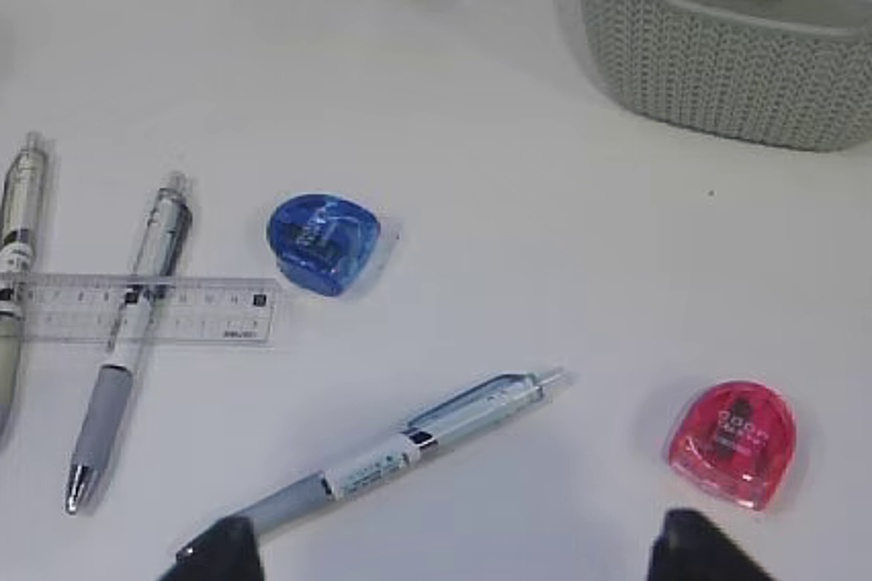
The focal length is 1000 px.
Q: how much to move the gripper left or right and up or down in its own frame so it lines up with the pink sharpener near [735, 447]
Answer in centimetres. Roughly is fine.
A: It's 10 centimetres right and 10 centimetres down in the gripper's frame.
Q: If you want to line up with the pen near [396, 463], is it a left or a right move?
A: My answer: left.
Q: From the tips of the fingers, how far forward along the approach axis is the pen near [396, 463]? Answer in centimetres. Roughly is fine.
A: The pen near [396, 463]: 20 centimetres.
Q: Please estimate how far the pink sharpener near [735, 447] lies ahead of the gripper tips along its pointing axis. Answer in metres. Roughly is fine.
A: I'd say 0.19 metres.
